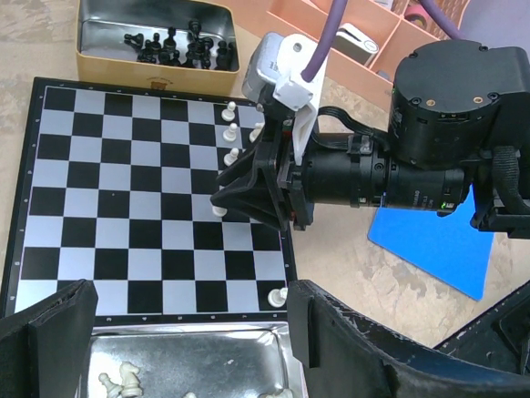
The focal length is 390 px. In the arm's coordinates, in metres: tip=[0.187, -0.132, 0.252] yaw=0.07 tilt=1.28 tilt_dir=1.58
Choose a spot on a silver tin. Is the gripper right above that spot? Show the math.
Silver tin: at (189, 331)
Going straight down, the gripper lands at: (152, 359)
Offset right in the image ≈ 0.033 m
Offset up in the image ≈ 0.025 m
Image right, in the arm's axes = (cos(yaw), sin(yaw)) = (cos(0.07), sin(0.07)) = (0.998, 0.070)
Image up, in the arm's axes = (-sin(yaw), cos(yaw)) = (-0.070, 0.998)
Move = offset right × image right + offset up × image up = 0.033 × (0.998, 0.070) + 0.025 × (-0.070, 0.998) = (0.031, 0.027) m
New position = tip + move = (0.187, -0.132) + (0.031, 0.027) = (0.218, -0.105) m
Length of the move = √(0.031² + 0.027²) = 0.041 m
Lined up (within 0.02 m)? 0.041 ≥ 0.02, so no
